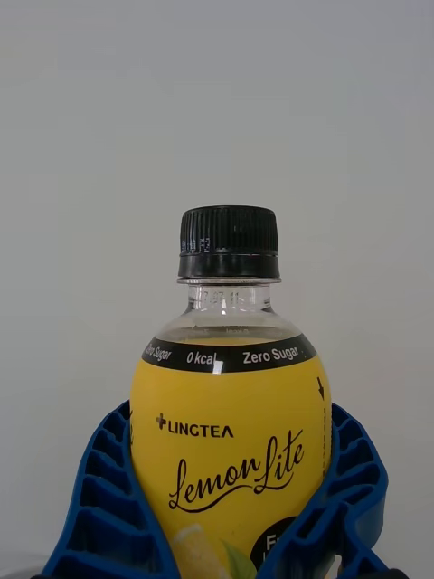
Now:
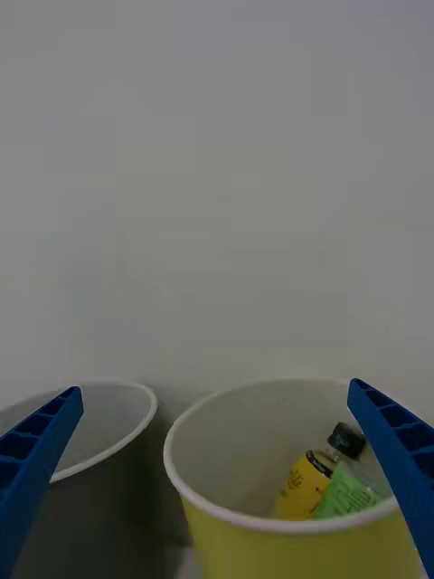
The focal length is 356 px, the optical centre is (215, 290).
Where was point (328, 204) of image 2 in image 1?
out of view
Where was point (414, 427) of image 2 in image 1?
on the gripper
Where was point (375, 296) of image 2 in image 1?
out of view
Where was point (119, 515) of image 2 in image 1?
out of view
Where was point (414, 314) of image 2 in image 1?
out of view
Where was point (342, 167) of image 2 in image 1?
out of view
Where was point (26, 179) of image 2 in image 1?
out of view
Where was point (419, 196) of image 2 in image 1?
out of view
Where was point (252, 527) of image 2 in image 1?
out of view
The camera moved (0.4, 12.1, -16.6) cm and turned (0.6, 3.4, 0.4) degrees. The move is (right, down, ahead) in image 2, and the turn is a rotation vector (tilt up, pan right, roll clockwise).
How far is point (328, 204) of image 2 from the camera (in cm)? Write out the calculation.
In image 1: out of view, so can't triangulate
Estimated depth ≈ 34.9 cm
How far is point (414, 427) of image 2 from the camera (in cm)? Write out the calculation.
In image 1: it moves with the camera, so can't triangulate
Estimated depth ≈ 10.9 cm
